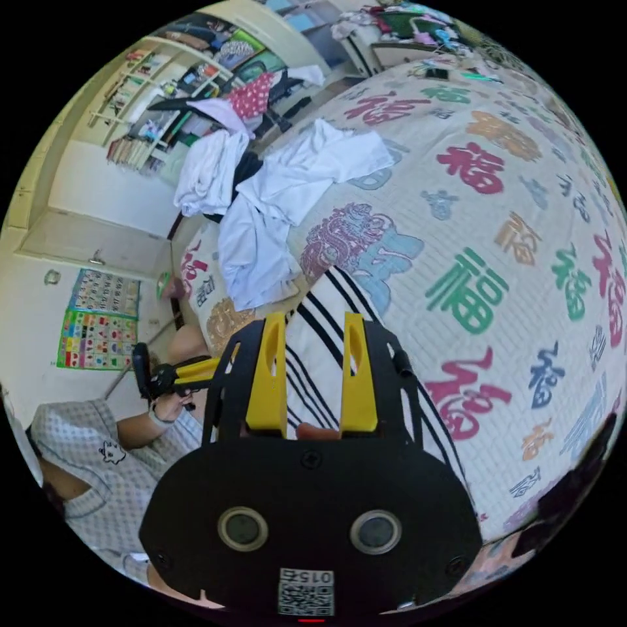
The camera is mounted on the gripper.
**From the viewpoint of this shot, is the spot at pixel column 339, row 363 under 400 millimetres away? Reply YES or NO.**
YES

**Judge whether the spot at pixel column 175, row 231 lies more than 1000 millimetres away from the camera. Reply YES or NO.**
YES

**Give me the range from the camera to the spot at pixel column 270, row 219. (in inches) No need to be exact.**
about 12 inches

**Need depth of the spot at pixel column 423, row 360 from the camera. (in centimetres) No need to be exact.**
about 20 centimetres

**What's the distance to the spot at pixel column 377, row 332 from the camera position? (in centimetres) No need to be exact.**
about 10 centimetres

